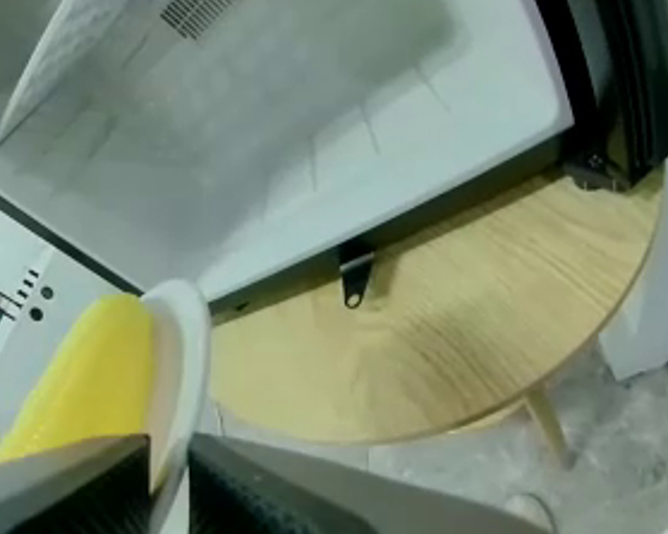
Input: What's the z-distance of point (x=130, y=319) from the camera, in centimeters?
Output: That's 12.4 cm.
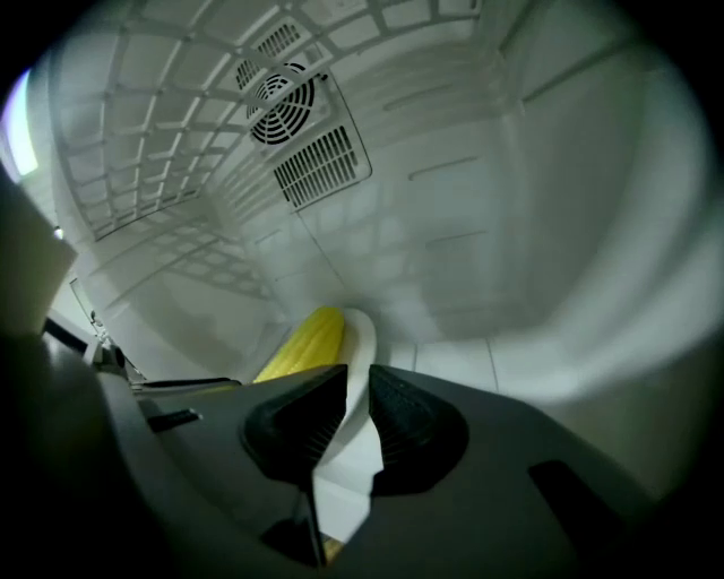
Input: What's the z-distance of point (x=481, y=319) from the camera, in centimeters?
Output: That's 14.2 cm.
